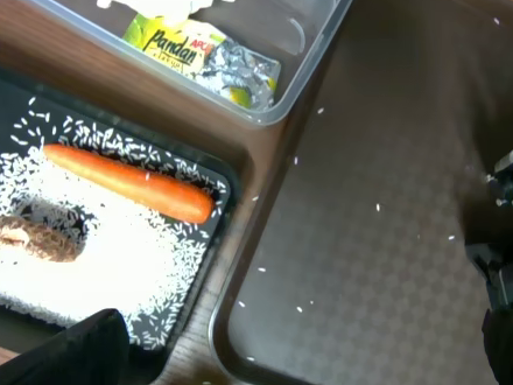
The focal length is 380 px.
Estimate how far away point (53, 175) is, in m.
0.310
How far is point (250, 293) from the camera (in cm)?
33.1
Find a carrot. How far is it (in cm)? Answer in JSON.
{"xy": [155, 190], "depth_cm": 29.8}
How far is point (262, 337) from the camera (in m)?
0.333
